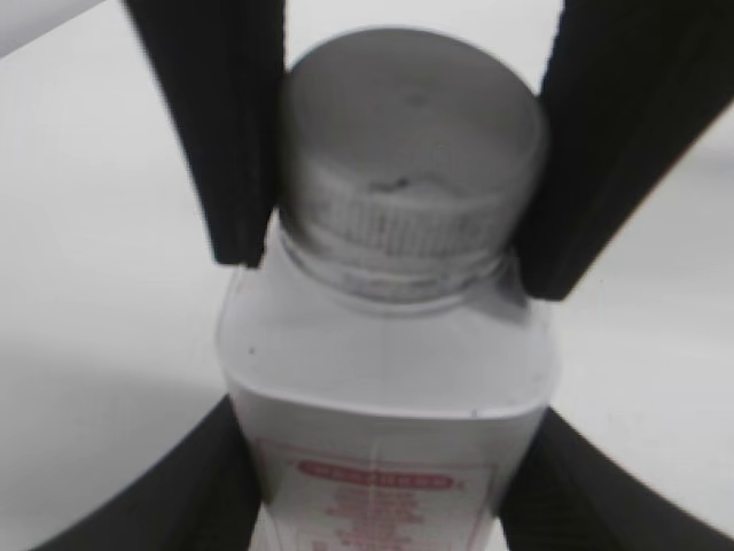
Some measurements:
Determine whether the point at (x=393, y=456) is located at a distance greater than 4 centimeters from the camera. Yep
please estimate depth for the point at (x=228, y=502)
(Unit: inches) Seen from the camera, the point at (x=228, y=502) lies at a depth of 3.6 inches.
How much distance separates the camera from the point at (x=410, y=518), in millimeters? In this image, the depth of the point at (x=410, y=518) is roughly 90 millimeters.
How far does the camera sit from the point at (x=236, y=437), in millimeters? The depth of the point at (x=236, y=437) is 96 millimeters.
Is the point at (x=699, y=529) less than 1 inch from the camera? Nope
